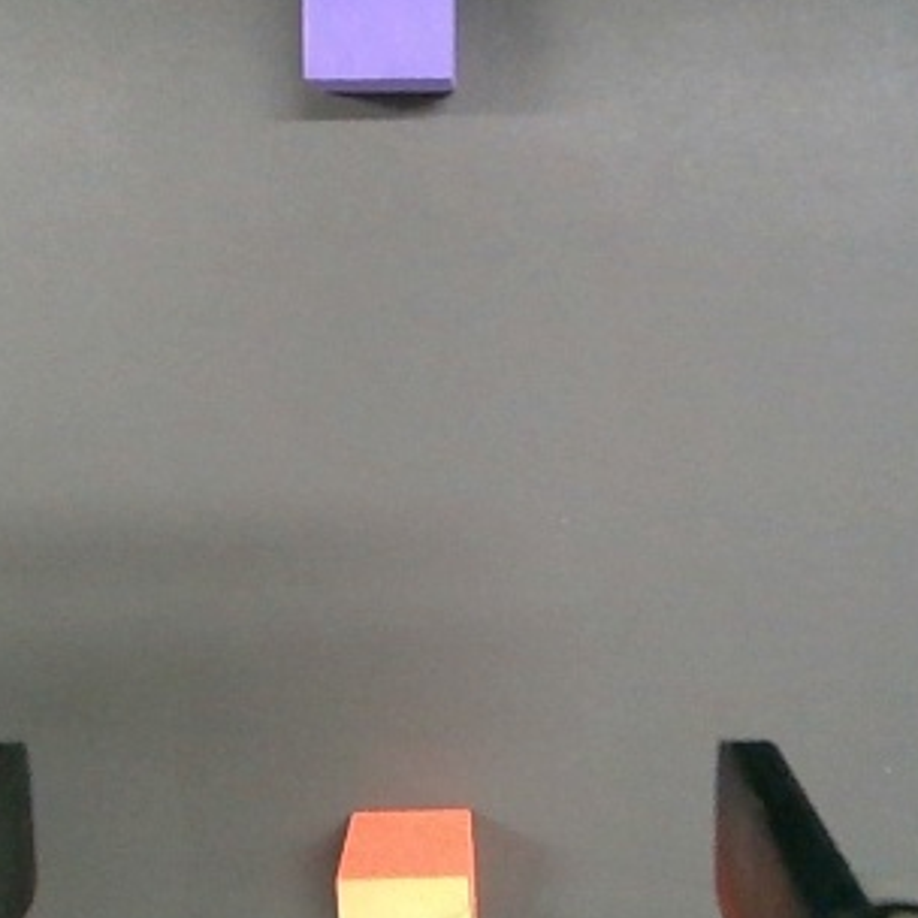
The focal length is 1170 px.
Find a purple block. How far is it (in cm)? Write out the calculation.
Location: (375, 10)
Endpoints: (303, 10), (454, 10)
Apparent size = 454 − 303 = 151 px
True size ≈ 6.2 cm
Distance = focal length × true size / apparent size = 1170 × 6.2 / 151 = 48.0 cm
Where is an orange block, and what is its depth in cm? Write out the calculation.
Location: (409, 907)
Endpoints: (339, 907), (475, 907)
Apparent size = 475 − 339 = 136 px
True size ≈ 6.3 cm
Distance = focal length × true size / apparent size = 1170 × 6.3 / 136 = 54.2 cm
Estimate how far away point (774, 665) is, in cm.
56.3
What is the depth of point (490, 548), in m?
0.563
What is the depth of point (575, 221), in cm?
54.0
